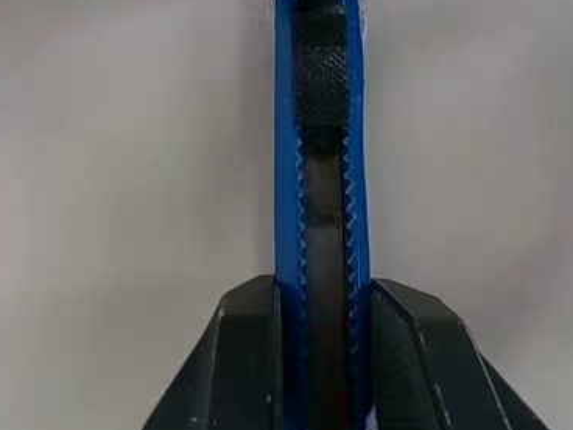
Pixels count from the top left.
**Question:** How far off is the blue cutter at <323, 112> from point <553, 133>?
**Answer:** Close to 0.044 m.

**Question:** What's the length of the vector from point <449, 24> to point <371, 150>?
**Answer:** About 0.029 m.

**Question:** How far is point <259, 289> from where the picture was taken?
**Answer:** The depth is 0.089 m.

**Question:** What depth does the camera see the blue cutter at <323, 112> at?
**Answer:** Its depth is about 0.097 m.

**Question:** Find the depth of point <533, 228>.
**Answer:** 0.106 m.

